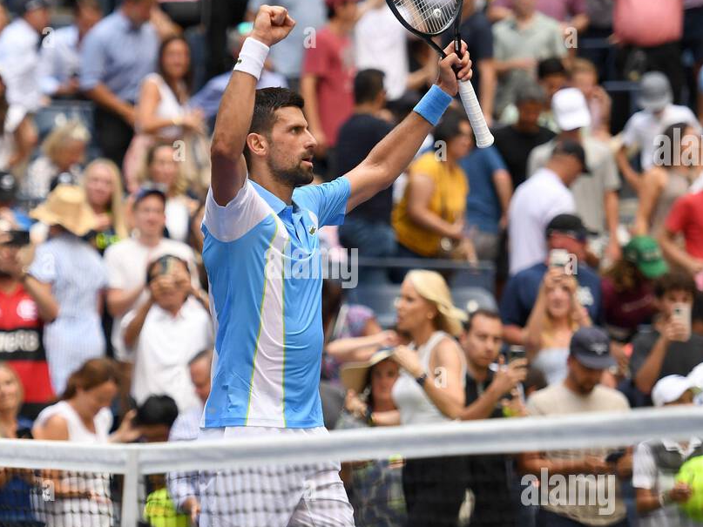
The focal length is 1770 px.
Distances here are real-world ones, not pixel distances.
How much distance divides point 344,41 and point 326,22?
1.12 ft

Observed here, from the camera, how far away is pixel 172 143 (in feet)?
37.8

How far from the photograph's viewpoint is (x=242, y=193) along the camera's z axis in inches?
213

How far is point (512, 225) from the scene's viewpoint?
34.8ft

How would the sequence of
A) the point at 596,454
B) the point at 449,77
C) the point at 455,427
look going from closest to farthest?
the point at 455,427 < the point at 449,77 < the point at 596,454

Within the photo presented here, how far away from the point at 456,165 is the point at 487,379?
241 centimetres

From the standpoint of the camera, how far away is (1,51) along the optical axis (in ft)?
41.0

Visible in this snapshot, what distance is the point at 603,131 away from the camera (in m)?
12.1

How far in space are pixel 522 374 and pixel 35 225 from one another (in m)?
3.83

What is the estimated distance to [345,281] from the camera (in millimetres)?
10370

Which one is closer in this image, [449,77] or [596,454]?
[449,77]

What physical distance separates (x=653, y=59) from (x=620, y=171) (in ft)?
3.97

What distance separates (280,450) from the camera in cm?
515

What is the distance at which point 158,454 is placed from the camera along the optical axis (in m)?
5.33

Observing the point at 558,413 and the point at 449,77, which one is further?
the point at 558,413

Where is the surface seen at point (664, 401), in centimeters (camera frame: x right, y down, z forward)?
(151, 66, 855)

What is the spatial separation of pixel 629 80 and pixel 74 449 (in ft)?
27.9

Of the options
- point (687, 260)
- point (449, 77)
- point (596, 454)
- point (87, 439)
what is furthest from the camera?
point (687, 260)

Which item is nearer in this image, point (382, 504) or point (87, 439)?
point (382, 504)

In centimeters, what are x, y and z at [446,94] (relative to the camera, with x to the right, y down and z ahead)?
(32, -58, 609)

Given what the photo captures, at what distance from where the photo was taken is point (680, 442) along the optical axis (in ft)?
21.4

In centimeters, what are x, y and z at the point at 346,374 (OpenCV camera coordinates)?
(-3, 54, 866)

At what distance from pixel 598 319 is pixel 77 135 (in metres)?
3.59
